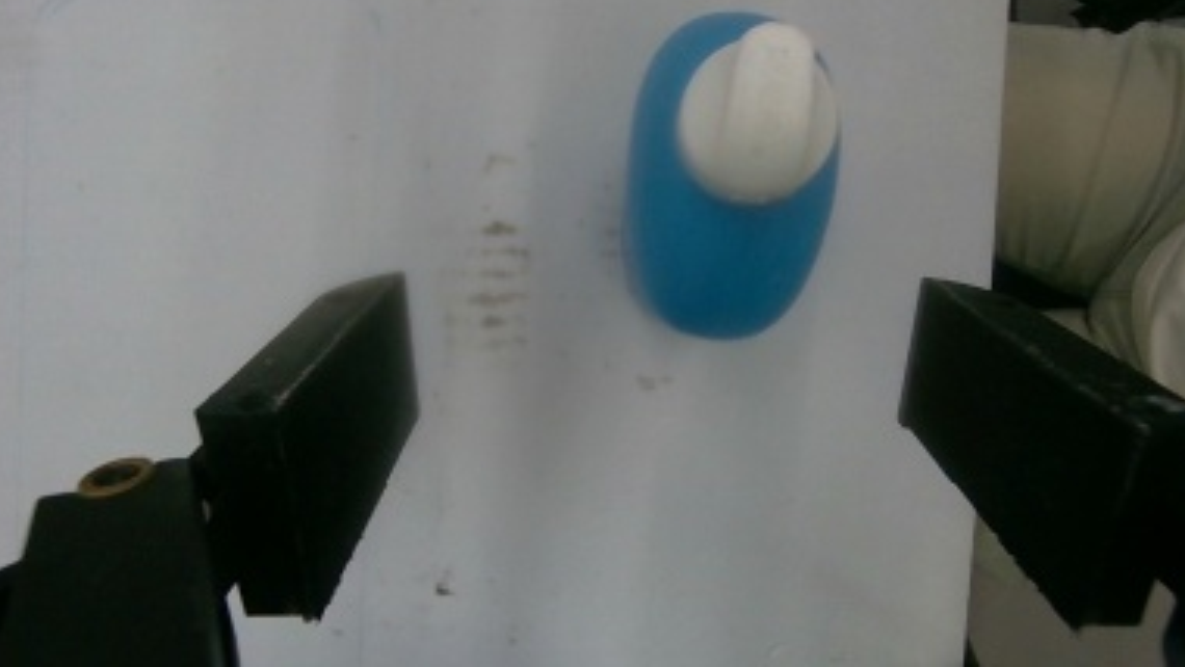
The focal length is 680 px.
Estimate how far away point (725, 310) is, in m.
0.17
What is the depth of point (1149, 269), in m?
0.42
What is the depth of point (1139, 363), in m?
0.44
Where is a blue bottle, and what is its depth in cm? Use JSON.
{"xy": [737, 116], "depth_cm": 13.3}
